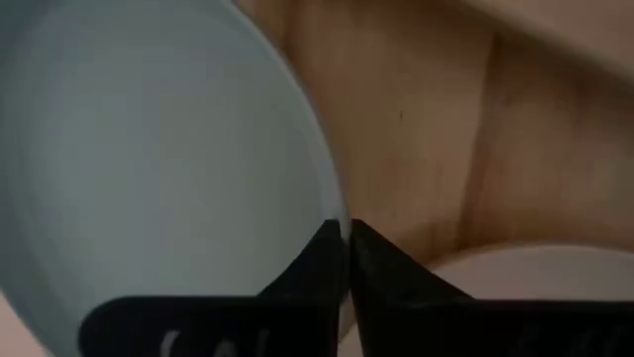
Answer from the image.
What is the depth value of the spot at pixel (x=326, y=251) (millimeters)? approximately 79 millimeters
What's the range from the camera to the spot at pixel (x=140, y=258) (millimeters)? approximately 152 millimeters
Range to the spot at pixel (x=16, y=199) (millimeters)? approximately 156 millimeters
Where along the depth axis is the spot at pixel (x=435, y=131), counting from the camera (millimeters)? approximately 136 millimeters
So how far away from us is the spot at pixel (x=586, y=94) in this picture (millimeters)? approximately 126 millimeters
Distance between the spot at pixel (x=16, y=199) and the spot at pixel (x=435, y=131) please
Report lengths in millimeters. approximately 202 millimeters
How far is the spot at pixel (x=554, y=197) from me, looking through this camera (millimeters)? approximately 134 millimeters
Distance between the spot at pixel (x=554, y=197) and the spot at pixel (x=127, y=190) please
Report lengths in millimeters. approximately 188 millimeters
